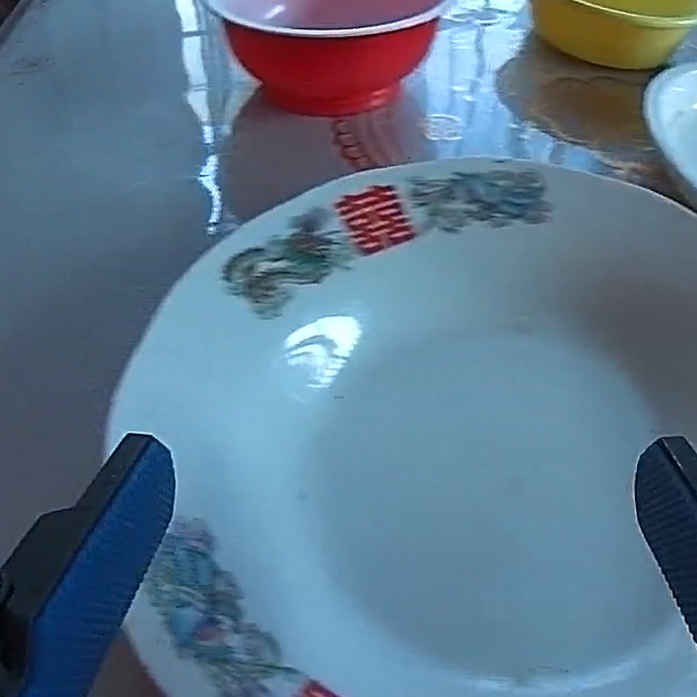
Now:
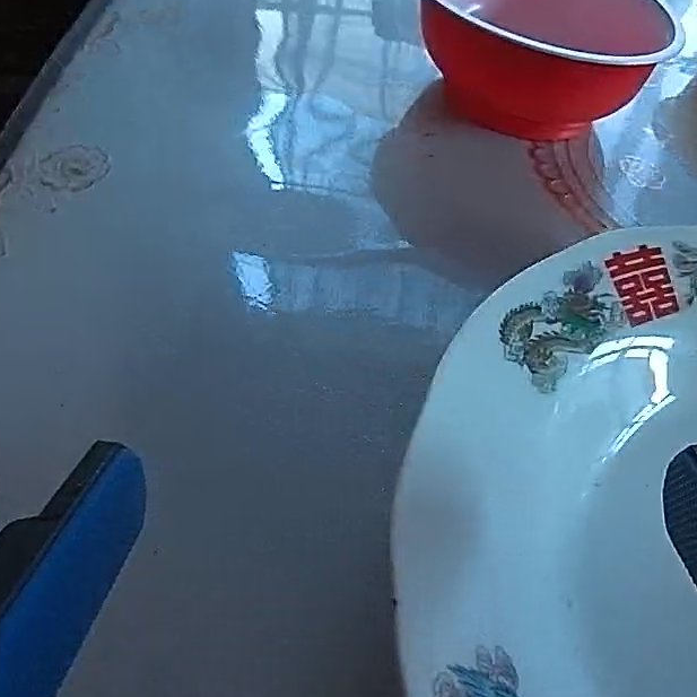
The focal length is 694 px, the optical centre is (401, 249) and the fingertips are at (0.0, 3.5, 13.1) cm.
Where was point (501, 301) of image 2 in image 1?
[225, 248]
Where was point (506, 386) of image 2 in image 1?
[227, 316]
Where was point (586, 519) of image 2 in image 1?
[326, 425]
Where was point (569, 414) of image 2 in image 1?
[298, 335]
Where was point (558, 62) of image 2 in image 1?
[336, 42]
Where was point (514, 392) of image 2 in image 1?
[235, 320]
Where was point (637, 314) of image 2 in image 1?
[369, 245]
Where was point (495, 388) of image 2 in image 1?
[215, 318]
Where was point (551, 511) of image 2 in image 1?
[282, 418]
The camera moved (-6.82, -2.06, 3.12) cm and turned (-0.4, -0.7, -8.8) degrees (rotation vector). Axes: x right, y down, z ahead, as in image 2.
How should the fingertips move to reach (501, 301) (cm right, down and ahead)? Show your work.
Same point in image 1: (225, 248)
Lens distortion: small
Corrected for the turn = (225, 248) rotated by (0.4, 0.7, 8.8) degrees = (237, 217)
Parallax in x = 237 − 501 = -264 px
Pixels from centre = 237 − 401 = -164 px
Depth = (focal length × move right − pixels from centre × move ahead) / parallax = (694 × (-6.82) − (-164) × 3.12) / (-264) = (-4733.08 − (-511.68)) / (-264) = -4221.4 / (-264) = 16.0 cm
Right of the camera = (x − centre x) × depth / focal length = (501 − 401) × 16.0 / 694 = 2.3 cm
Down from the camera = (y − centre y) × depth / focal length = (301 − 249) × 16.0 / 694 = 1.2 cm
From the fingertips = (right, down, depth) − fingertips = (2.3, 1.2, 16.0) − (0.0, 3.5, 13.1) = (2.3, -2.3, 2.9) cm
If I closed now, would that point be between the fingertips? no
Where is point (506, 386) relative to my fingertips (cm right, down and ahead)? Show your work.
Same point in image 1: (227, 316)
Lens distortion: small
Corrected for the turn = (227, 316) rotated by (0.4, 0.7, 8.8) degrees = (228, 284)
Parallax in x = 228 − 506 = -278 px
Pixels from centre = 228 − 401 = -173 px
Depth = (focal length × move right − pixels from centre × move ahead) / parallax = (694 × (-6.82) − (-173) × 3.12) / (-278) = (-4733.08 − (-539.76)) / (-278) = -4193.32 / (-278) = 15.1 cm
Right of the camera = (x − centre x) × depth / focal length = (506 − 401) × 15.1 / 694 = 2.3 cm
Down from the camera = (y − centre y) × depth / focal length = (386 − 249) × 15.1 / 694 = 3.0 cm
From the fingertips = (right, down, depth) − fingertips = (2.3, 3.0, 15.1) − (0.0, 3.5, 13.1) = (2.3, -0.5, 2.0) cm
If I closed now, would that point be between the fingertips? no
